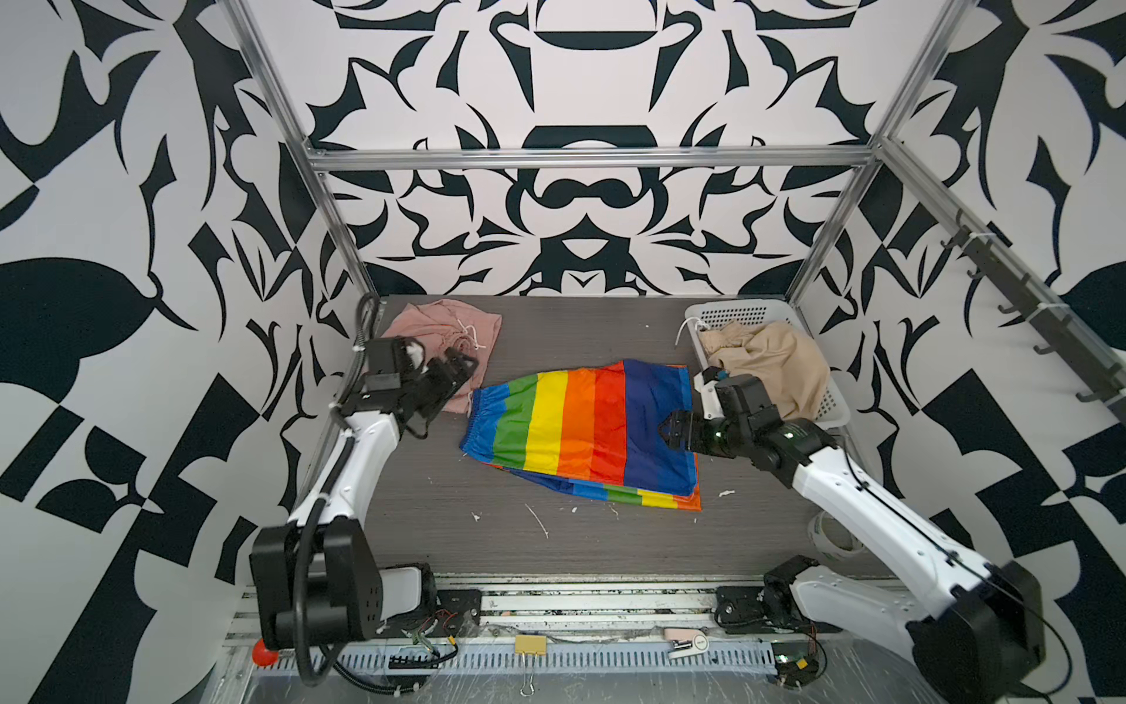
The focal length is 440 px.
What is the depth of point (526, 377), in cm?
98.2
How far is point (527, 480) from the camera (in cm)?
89.4
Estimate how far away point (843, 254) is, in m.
1.087
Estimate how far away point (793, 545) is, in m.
0.833
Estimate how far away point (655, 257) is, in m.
1.194
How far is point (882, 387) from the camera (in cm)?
94.4
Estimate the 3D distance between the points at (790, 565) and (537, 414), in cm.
51.8
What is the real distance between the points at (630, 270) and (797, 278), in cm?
46.4
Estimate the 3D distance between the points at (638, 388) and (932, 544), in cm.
59.4
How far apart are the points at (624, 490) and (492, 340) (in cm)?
49.7
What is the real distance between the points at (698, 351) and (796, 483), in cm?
47.0
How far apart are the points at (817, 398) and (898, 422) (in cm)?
15.1
